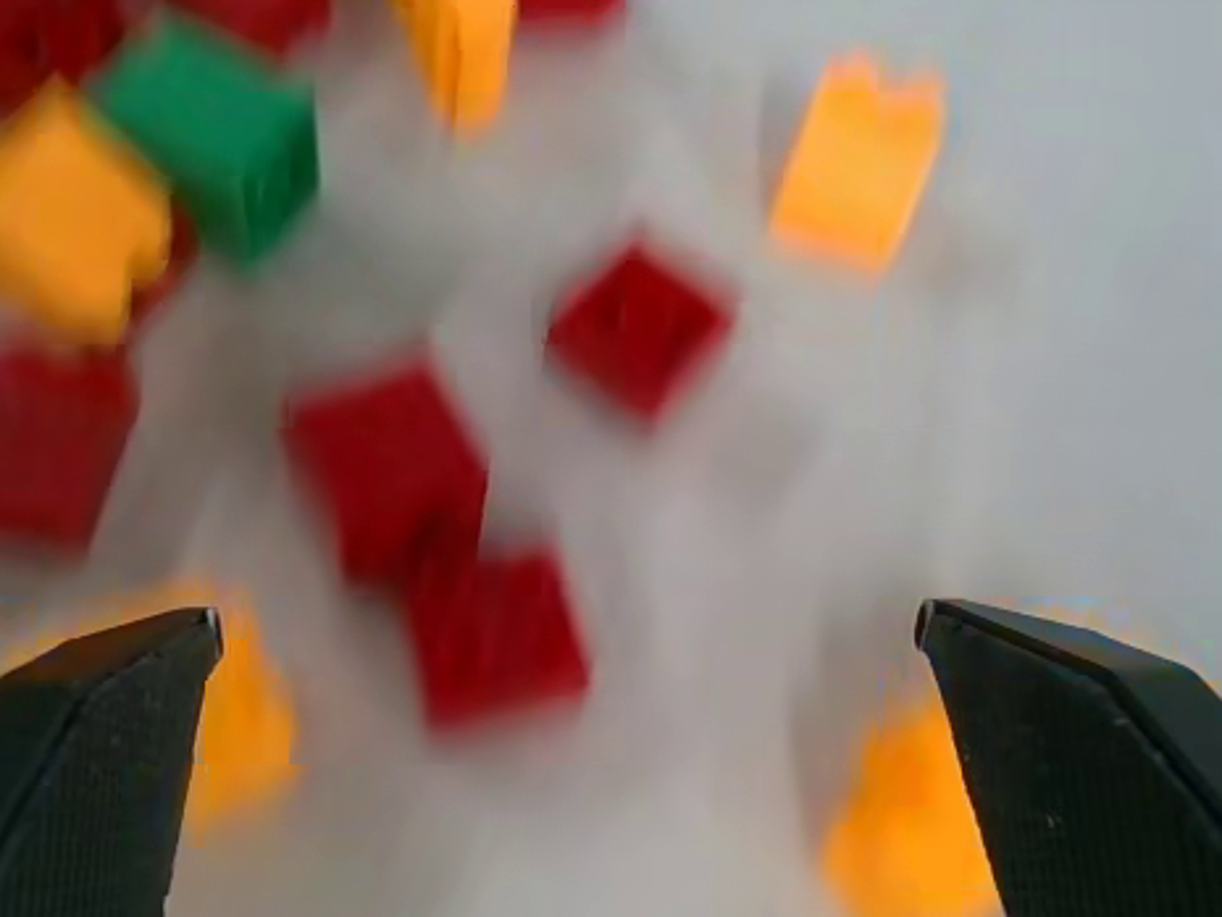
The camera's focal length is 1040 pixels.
Give your best guess for how wide the green block is.
Answer: Roughly 3 centimetres
